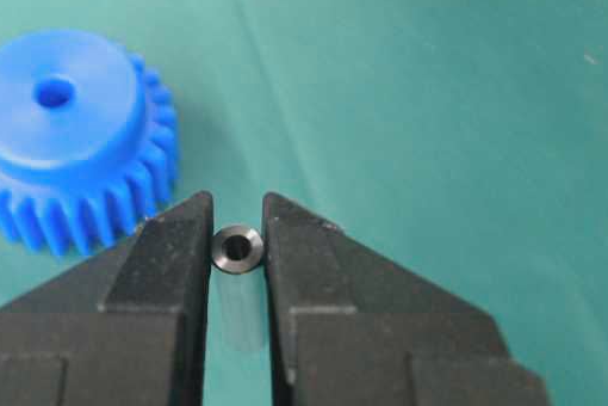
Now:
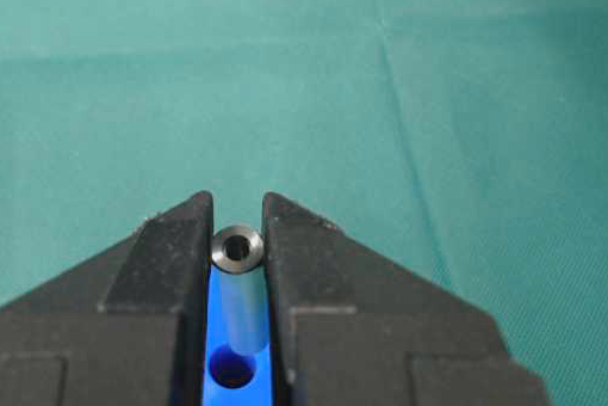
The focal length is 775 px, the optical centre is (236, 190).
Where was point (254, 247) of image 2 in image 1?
moved
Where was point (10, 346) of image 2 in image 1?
on the gripper
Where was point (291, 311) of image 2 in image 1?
on the gripper
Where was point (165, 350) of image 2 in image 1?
on the gripper
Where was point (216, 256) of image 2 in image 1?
moved
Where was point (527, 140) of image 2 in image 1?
out of view
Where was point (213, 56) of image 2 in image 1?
out of view
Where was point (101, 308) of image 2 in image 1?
on the gripper
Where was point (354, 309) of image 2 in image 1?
on the gripper
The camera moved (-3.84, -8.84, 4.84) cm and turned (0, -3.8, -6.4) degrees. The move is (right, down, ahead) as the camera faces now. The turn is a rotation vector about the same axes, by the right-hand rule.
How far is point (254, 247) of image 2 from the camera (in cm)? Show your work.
Match in image 1: it moved, so can't triangulate
Depth ≈ 14.6 cm
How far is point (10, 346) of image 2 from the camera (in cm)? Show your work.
Match in image 1: it moves with the camera, so can't triangulate
Depth ≈ 8.5 cm
